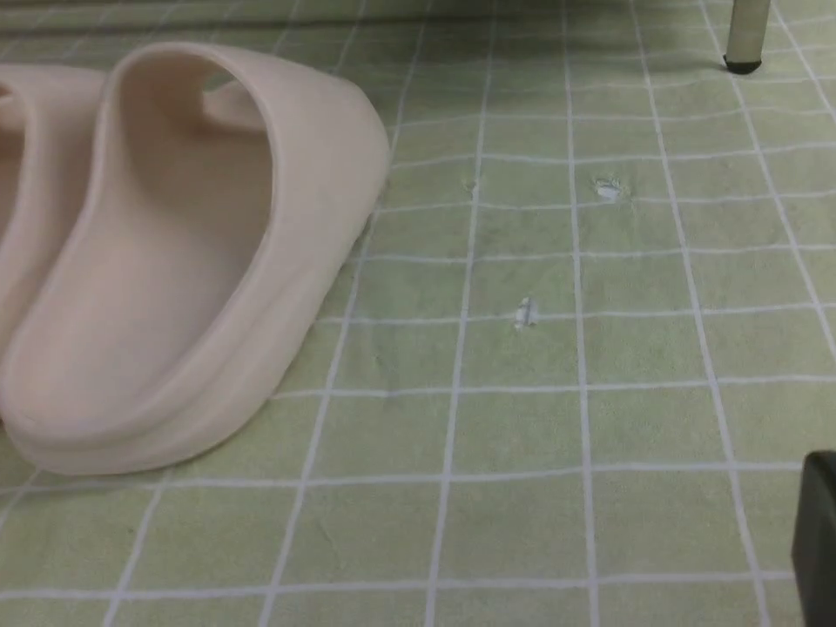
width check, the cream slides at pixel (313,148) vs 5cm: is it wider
yes
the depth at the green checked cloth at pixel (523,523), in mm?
260mm
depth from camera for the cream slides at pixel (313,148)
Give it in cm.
33.9cm
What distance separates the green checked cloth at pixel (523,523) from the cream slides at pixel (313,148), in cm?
18.5cm
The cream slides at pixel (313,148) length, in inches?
7.3in
